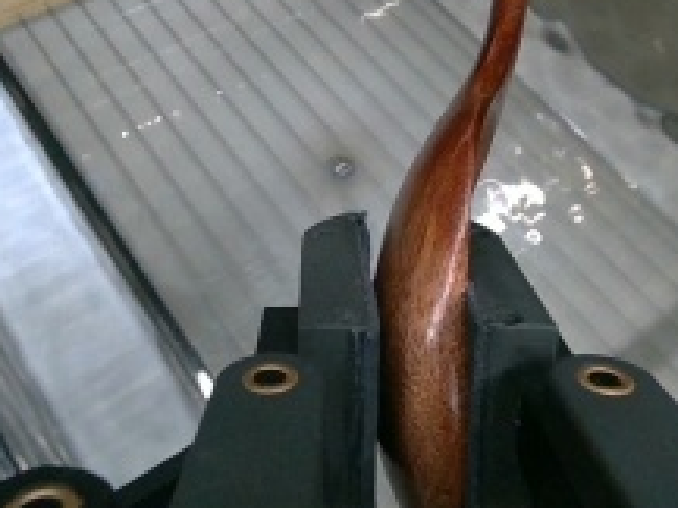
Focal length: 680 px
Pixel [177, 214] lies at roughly 21 cm from the camera.
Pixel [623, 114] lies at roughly 21 cm from the camera.
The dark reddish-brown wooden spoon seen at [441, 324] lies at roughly 8 cm from the camera.
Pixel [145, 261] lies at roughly 20 cm from the camera.
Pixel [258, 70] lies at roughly 23 cm from the camera.
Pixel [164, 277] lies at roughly 20 cm from the camera.
